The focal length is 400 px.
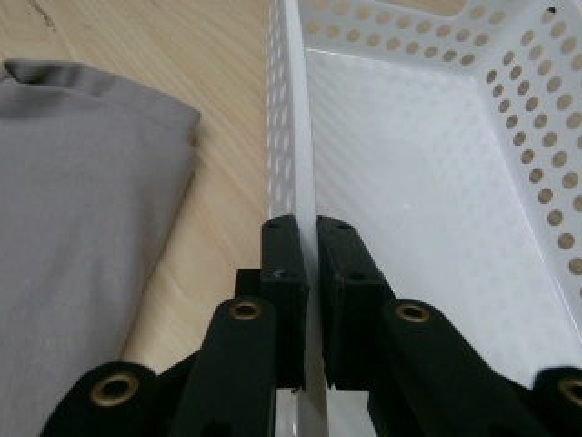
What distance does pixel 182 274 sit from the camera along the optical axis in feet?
0.669

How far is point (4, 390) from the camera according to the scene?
0.144 meters

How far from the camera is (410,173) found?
24.4 centimetres

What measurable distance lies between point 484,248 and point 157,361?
183mm

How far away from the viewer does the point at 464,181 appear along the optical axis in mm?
249

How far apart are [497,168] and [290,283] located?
23.4 cm

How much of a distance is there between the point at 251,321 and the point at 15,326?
14.1 centimetres

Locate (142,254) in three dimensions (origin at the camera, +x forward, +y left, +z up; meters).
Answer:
(0.189, 0.073, -0.017)

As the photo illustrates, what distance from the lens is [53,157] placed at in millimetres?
197

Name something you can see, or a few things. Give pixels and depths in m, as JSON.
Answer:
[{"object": "grey cloth", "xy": [15, 235], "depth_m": 0.175}]

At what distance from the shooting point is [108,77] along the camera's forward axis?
226mm

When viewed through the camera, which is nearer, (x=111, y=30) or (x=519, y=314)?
(x=519, y=314)

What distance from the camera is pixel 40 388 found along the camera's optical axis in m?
0.147

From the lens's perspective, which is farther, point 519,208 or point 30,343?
point 519,208

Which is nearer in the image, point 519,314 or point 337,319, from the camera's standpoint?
point 337,319

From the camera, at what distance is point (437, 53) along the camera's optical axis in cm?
28.5

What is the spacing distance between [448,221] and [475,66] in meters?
0.132

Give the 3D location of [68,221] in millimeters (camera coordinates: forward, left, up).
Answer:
(181, 106, -1)
